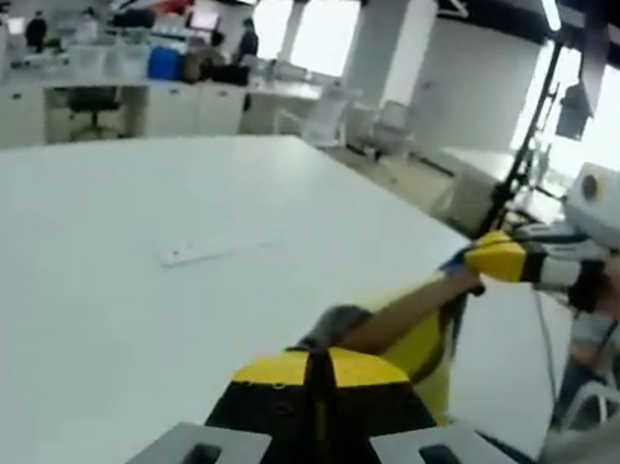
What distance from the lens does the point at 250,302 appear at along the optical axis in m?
0.444

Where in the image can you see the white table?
[44,297]

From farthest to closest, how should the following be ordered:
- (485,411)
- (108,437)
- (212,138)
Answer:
(212,138) > (485,411) > (108,437)

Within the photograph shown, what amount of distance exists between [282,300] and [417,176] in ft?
13.843

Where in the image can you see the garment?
[417, 322]

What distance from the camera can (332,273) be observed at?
0.556 meters

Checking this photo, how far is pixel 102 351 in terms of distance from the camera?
29.7 cm

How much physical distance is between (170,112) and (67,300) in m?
2.088

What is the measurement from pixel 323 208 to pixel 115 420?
0.634 m

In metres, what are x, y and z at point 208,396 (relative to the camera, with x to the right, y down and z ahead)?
(-0.109, 0.177, 0.301)

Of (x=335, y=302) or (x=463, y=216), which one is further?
(x=463, y=216)

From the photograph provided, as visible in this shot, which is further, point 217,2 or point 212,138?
point 217,2

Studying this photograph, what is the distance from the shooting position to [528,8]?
2.517 meters

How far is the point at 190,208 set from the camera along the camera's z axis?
0.618 m

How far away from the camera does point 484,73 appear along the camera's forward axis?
3.986 meters

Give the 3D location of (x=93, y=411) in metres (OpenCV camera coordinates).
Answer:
(-0.218, 0.185, 0.232)

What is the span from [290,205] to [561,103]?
1752 millimetres

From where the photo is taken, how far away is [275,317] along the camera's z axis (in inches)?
17.02

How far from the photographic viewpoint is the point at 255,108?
3.726 m
